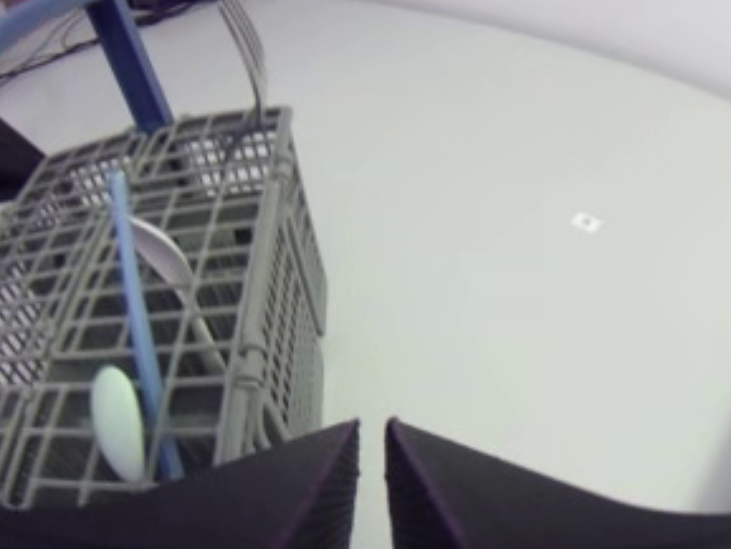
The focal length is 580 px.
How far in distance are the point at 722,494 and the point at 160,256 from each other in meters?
0.26

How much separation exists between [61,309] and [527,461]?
209mm

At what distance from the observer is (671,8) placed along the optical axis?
46.7 centimetres

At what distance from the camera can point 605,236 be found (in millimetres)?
350

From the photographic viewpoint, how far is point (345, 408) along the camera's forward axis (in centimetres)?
28.8

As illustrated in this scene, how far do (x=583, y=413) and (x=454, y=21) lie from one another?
0.55 m

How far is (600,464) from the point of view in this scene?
0.24 meters

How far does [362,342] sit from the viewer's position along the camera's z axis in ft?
1.04

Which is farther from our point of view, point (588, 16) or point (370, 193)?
point (588, 16)

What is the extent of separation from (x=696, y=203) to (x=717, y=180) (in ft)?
0.13

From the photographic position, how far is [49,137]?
0.61 meters

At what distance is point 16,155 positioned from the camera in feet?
0.93

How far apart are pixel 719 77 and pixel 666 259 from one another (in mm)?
286

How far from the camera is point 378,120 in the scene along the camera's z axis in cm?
49.6

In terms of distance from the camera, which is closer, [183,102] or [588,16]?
[588,16]

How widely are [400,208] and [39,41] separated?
1.06m

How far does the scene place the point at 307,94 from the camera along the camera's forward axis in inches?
21.75

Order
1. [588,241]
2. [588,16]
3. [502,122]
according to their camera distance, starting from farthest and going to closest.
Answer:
[588,16]
[502,122]
[588,241]

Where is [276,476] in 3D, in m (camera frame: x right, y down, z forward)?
(-0.011, 0.025, 0.068)

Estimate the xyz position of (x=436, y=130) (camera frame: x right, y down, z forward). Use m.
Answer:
(0.059, -0.121, 0.468)

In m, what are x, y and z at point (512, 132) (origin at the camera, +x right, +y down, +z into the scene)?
(0.120, -0.117, 0.452)

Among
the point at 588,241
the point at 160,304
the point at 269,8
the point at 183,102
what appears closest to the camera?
the point at 160,304

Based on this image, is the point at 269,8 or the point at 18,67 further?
the point at 18,67
